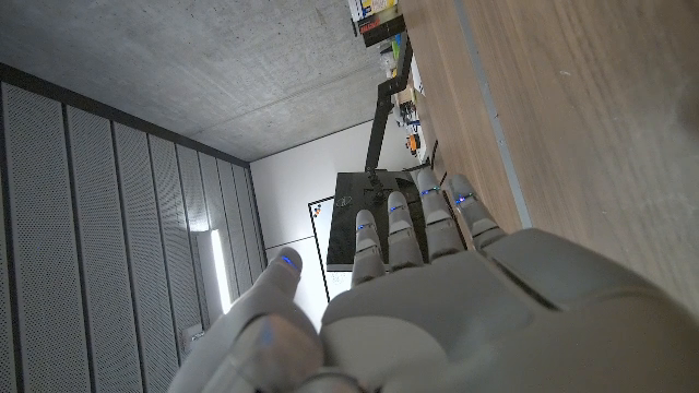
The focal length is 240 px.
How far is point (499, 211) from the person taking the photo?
313 millimetres

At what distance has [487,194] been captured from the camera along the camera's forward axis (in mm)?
341
